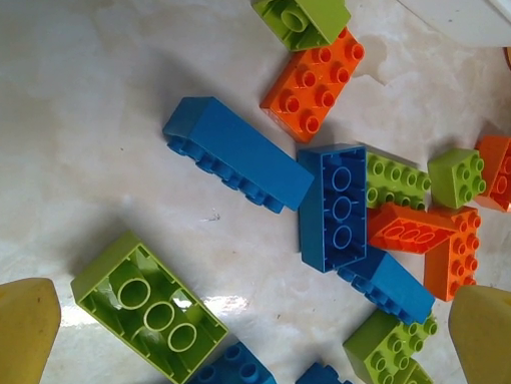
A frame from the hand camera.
Operator: How far does the hand have to reach forward to get level with the upside-down lime brick at (148, 320)?
Robot: 0.048 meters.
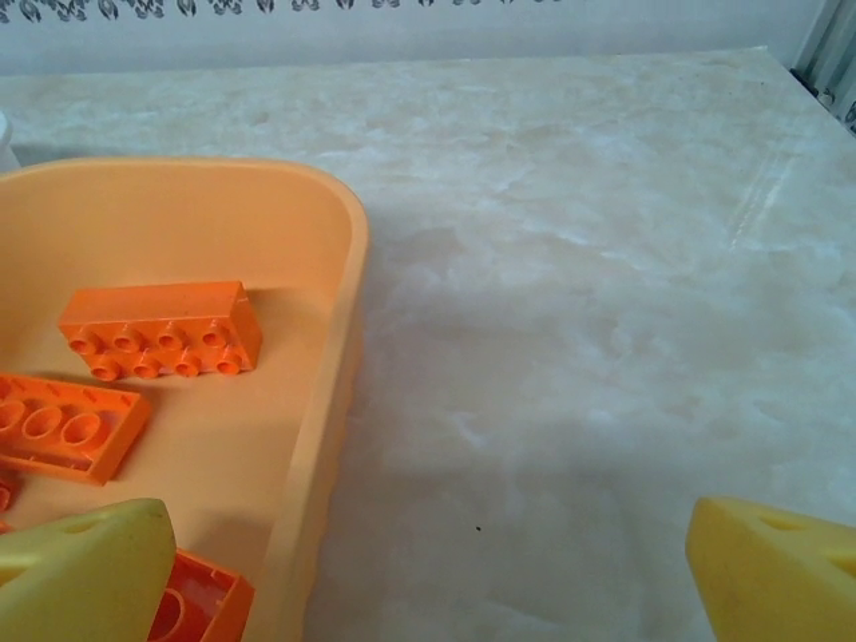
Operator: How far does the hand have to reach forward to get level with the orange tub at (174, 214)?
Robot: 0.140 meters.
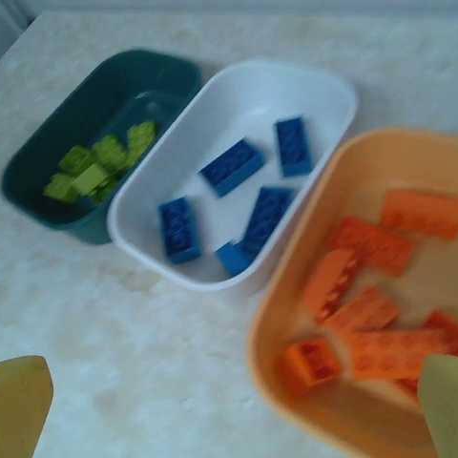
Operator: How far does the hand have to reach forward to get level with the orange-red legos?
Robot: 0.170 meters.
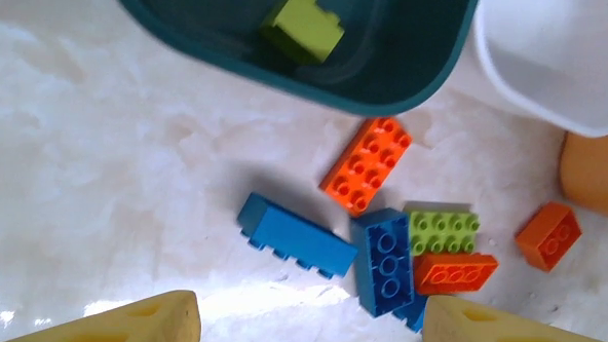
Operator: How far does the hand have to reach forward to get level with the white tub at (563, 49)?
Robot: 0.249 meters.
